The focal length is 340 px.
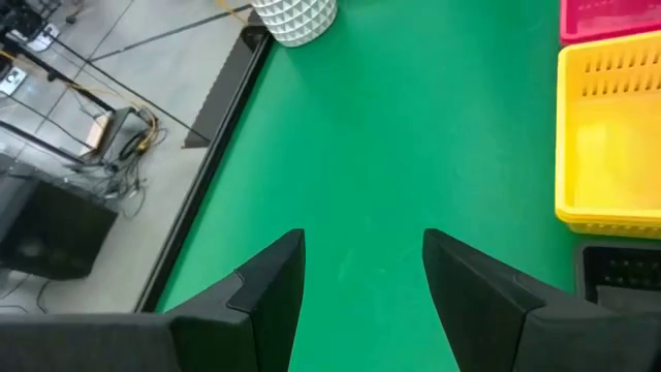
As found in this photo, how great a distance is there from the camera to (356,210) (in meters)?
0.385

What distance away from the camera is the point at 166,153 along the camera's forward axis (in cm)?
229.3

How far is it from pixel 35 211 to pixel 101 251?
16.77 inches

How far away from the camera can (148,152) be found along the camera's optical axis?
2.434 metres

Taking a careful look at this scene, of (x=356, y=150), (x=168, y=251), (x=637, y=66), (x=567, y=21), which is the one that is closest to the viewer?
(x=637, y=66)

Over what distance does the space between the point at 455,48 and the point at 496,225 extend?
25.2cm

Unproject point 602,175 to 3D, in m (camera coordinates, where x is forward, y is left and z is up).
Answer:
(0.279, -0.227, 0.012)

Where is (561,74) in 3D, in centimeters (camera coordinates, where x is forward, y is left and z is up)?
(27.0, -18.6, 9.3)

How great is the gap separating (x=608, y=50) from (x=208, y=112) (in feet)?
7.823

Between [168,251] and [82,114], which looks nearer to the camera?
[168,251]

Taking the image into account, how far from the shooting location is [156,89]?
3.035 meters

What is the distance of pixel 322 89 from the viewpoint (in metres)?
0.519

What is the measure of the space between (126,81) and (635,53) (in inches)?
164.33

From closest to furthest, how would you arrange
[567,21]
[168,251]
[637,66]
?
[637,66], [567,21], [168,251]

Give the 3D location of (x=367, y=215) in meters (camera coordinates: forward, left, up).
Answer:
(0.376, -0.038, -0.029)

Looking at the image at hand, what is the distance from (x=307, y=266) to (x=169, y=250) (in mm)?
231

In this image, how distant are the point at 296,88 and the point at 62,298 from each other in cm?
233.7

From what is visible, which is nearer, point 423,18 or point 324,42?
point 423,18

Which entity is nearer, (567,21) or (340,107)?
(567,21)

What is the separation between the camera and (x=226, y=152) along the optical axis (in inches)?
21.98

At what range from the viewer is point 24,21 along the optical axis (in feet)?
9.125

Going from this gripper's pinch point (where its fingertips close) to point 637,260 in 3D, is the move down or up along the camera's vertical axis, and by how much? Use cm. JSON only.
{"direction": "down", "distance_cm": 2.6}

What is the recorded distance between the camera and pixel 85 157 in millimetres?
2432

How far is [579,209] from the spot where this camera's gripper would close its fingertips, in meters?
0.191

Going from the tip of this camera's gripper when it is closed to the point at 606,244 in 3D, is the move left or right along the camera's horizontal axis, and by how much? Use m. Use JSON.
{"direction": "right", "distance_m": 0.163}

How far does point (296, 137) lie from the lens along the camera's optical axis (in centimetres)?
49.3

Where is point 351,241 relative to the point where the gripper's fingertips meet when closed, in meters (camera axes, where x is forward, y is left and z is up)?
(0.258, -0.010, -0.038)
